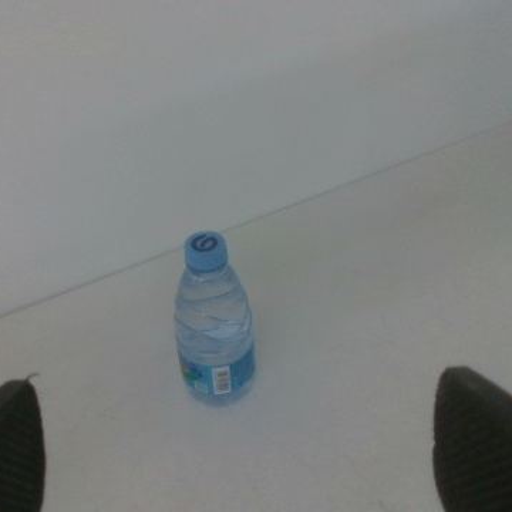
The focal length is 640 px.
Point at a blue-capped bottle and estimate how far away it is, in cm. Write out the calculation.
Location: (212, 317)
Edges: (175, 320), (251, 314)
Size in the image = sqrt((251 - 175)**2 + (320 - 314)**2) = 76 px
Real size ~ 6.0 cm
Distance = focal length * real size / size in the image = 640 * 6.0 / 76 = 50.5 cm
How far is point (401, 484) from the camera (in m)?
0.498
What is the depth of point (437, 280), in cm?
66.2
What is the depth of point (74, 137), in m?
0.604
